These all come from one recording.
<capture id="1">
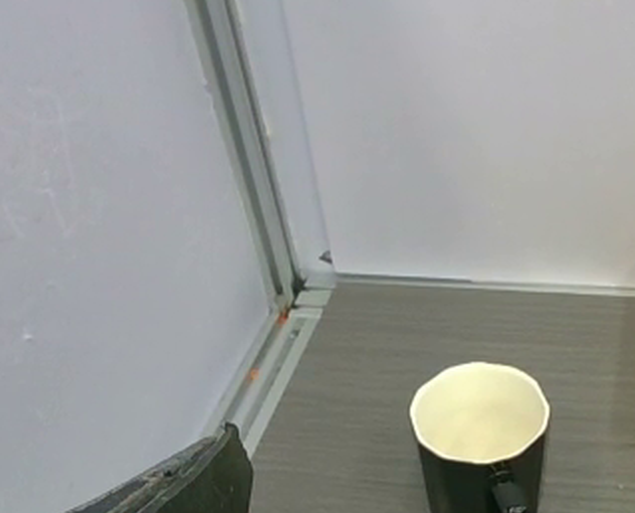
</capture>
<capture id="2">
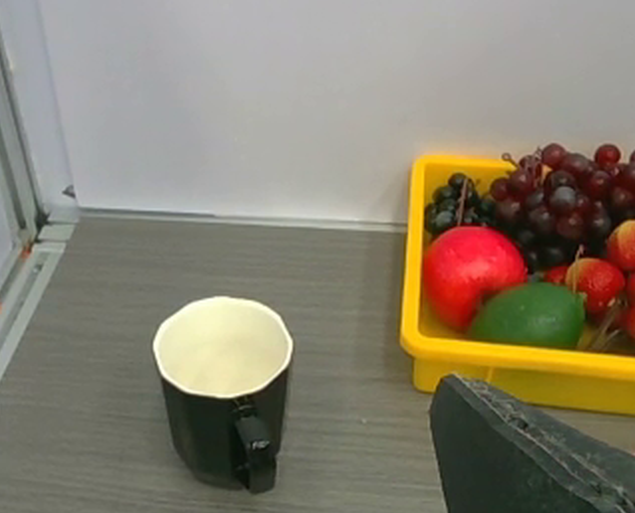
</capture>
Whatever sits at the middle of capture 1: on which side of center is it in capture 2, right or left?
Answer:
Left
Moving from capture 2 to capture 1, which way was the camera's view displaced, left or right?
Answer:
Left
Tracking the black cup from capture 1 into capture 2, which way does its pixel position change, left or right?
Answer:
Left
